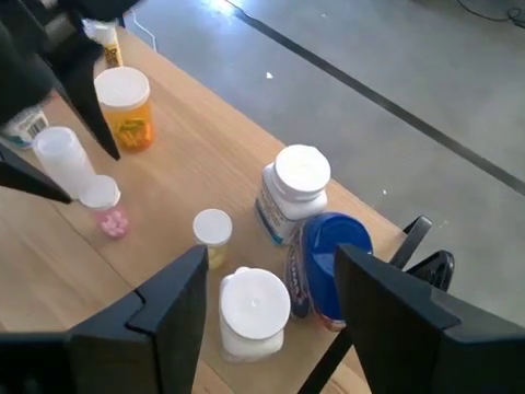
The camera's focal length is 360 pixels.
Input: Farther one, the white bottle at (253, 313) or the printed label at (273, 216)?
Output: printed label
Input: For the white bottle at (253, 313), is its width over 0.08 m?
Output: No
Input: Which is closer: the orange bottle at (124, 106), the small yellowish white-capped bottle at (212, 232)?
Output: small yellowish white-capped bottle
